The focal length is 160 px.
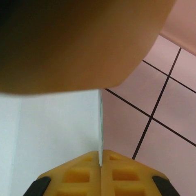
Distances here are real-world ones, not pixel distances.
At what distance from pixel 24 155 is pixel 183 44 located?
1.239 feet

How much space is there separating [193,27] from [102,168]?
38.1 cm

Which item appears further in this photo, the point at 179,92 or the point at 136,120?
the point at 179,92

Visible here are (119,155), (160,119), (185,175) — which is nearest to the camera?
(119,155)

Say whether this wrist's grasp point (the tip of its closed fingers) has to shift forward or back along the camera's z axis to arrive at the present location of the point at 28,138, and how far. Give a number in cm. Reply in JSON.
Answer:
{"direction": "forward", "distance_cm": 8.0}

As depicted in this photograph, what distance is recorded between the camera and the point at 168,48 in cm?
33.9

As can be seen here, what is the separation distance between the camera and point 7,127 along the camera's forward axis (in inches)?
7.20

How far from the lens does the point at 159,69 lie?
30.2 cm

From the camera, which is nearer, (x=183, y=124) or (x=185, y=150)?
(x=185, y=150)

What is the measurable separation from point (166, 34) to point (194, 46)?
0.220 feet

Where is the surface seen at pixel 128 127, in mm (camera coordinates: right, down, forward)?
(44, 43, 230)

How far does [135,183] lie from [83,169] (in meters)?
0.02

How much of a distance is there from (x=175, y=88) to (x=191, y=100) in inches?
1.36

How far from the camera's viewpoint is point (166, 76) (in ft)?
0.98

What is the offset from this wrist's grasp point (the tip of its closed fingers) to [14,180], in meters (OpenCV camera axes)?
(-0.087, 0.049, 0.069)

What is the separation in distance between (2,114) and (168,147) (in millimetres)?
222

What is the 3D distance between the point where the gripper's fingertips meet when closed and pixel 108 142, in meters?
0.12

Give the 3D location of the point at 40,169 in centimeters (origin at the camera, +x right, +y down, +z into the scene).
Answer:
(-5.6, 7.0, 15.6)

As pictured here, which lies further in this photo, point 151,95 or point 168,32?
point 168,32

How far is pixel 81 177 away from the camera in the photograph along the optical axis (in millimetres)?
70

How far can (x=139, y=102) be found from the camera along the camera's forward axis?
0.26 metres

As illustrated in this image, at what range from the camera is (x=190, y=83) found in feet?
0.99

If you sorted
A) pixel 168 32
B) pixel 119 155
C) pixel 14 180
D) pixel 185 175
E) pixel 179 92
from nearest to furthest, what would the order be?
pixel 119 155 < pixel 14 180 < pixel 185 175 < pixel 179 92 < pixel 168 32

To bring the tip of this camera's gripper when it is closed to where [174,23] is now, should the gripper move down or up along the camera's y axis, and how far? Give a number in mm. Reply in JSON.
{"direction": "up", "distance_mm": 199}

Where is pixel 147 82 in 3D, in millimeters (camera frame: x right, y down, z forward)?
(85, -27, 280)

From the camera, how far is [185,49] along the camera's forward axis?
0.35 meters

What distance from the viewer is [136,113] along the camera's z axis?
0.24m
